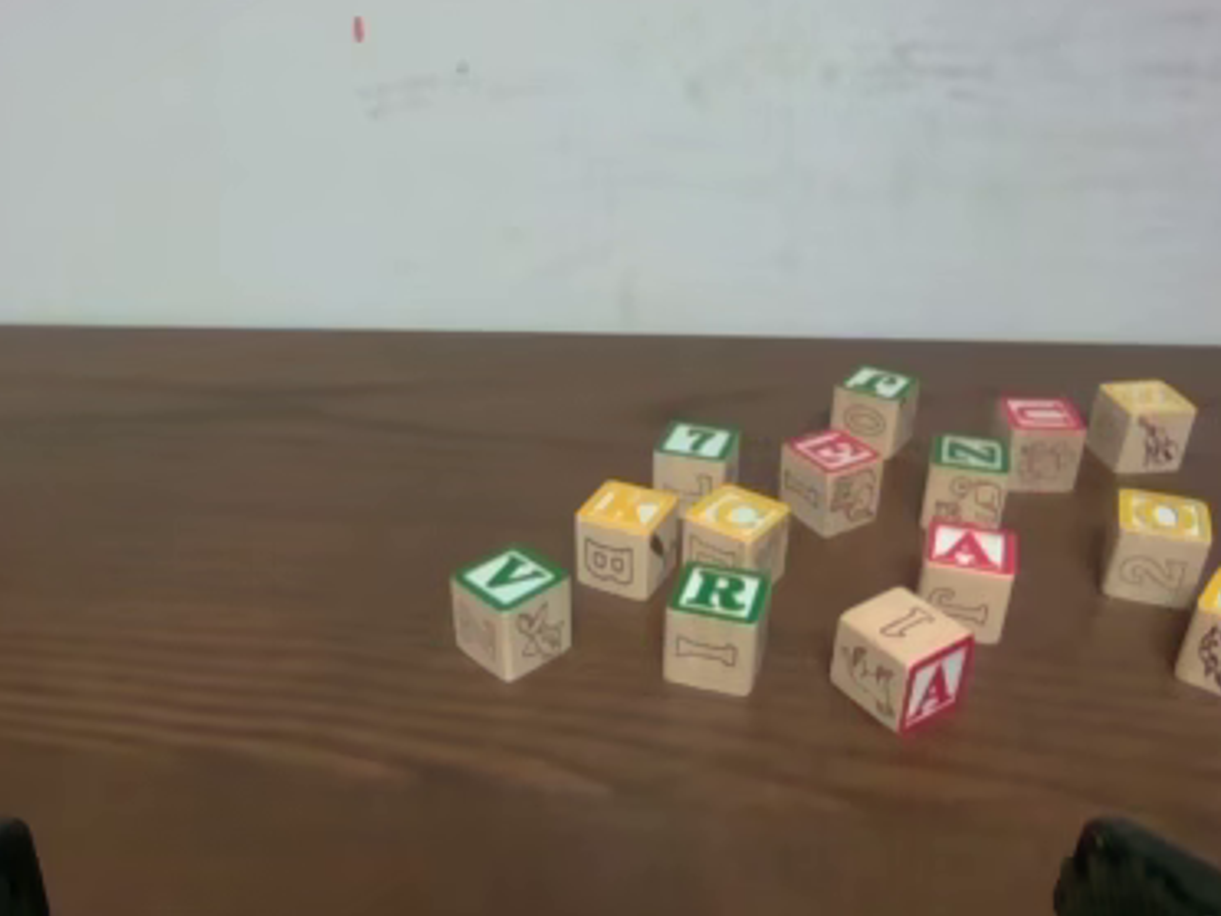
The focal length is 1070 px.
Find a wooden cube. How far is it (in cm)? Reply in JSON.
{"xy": [510, 595], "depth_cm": 35.4}
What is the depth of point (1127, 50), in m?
0.51
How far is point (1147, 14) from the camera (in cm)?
50.2
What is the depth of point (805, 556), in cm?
41.9
